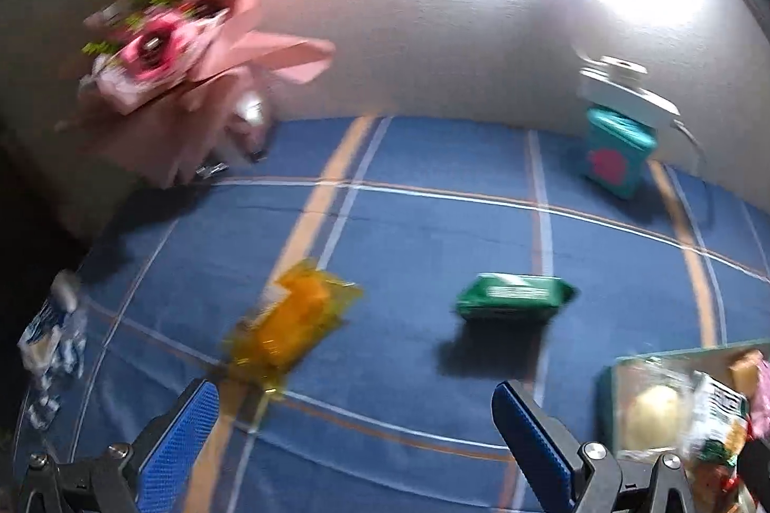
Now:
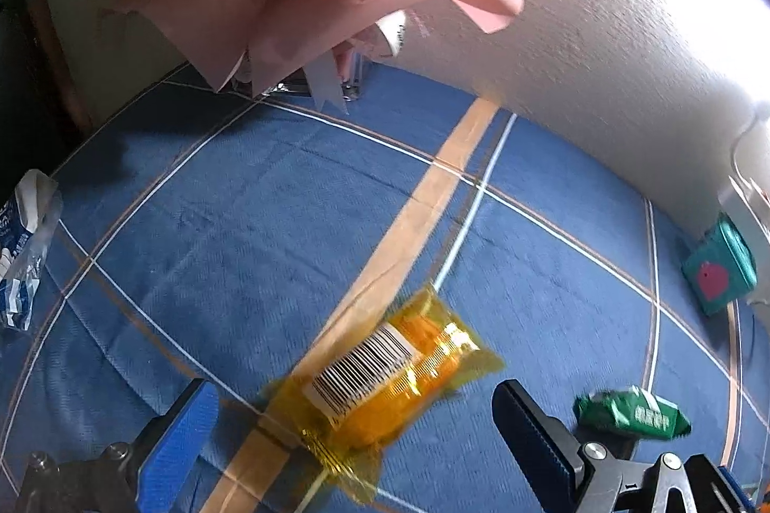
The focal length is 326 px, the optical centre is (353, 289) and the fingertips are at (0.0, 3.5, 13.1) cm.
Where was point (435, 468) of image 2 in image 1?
[339, 376]
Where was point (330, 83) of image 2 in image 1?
[236, 157]
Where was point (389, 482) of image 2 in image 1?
[303, 389]
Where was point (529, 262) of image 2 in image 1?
[398, 221]
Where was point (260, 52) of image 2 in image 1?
[184, 155]
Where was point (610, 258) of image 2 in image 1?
[481, 192]
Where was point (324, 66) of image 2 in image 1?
[227, 149]
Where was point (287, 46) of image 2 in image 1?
[194, 147]
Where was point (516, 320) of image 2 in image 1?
[387, 264]
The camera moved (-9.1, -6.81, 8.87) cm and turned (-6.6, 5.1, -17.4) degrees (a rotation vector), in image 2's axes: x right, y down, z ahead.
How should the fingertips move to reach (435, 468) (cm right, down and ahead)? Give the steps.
Match in image 1: (339, 376)
Lens distortion: too large to triangulate
Depth ≈ 15.4 cm
Right of the camera ≈ 4.5 cm
Down from the camera ≈ 9.7 cm
From the fingertips = (right, down, depth) - fingertips = (4.5, 9.7, 15.4) - (0.0, 3.5, 13.1) = (4.5, 6.2, 2.3) cm
Would closing now pinch that exact spot? no
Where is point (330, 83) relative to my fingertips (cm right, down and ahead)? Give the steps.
Match in image 1: (236, 157)
Lens distortion: too large to triangulate
Depth ≈ 22.9 cm
Right of the camera ≈ -1.9 cm
Down from the camera ≈ -17.0 cm
From the fingertips = (right, down, depth) - fingertips = (-1.9, -17.0, 22.9) - (0.0, 3.5, 13.1) = (-1.9, -20.5, 9.8) cm
Would closing now pinch that exact spot? no
